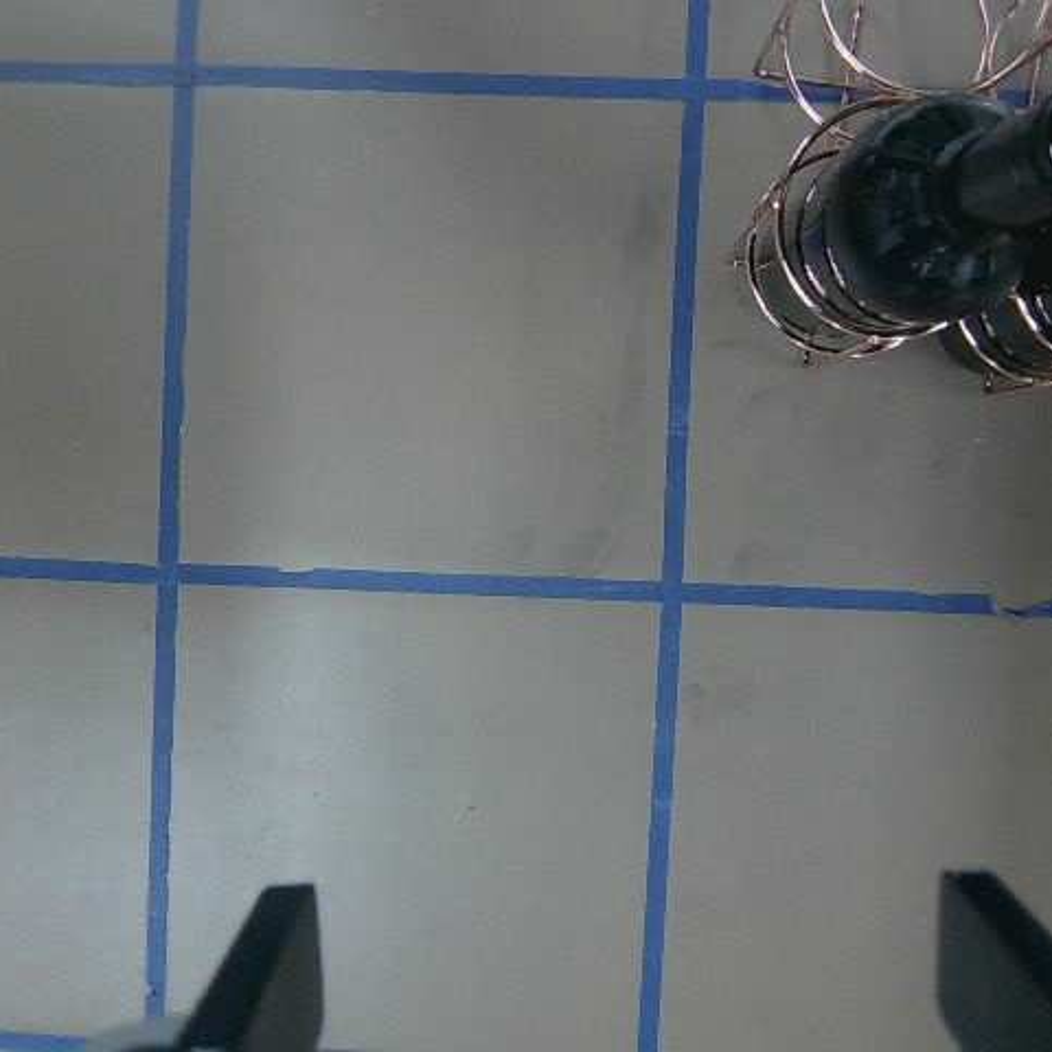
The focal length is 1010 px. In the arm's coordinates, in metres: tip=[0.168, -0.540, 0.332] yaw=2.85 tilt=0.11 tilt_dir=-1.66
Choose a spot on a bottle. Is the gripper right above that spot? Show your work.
Bottle: pixel (923, 218)
Where the gripper would land: (589, 656)
Gap right in the image ≈ 0.099 m
Gap up in the image ≈ 0.152 m
Image right, in the arm's axes = (cos(yaw), sin(yaw)) = (cos(2.85), sin(2.85)) = (-0.958, 0.287)
Image up, in the arm's axes = (-sin(yaw), cos(yaw)) = (-0.287, -0.958)
Move = gap right × image right + gap up × image up = 0.099 × (-0.958, 0.287) + 0.152 × (-0.287, -0.958) = (-0.138, -0.117) m
Target = tip + move = (0.168, -0.540) + (-0.138, -0.117) = (0.030, -0.657) m
Distance to move = √((-0.138)² + (-0.117)²) = 0.181 m
Lined up (within 0.02 m)? 0.181 ≥ 0.02, so no
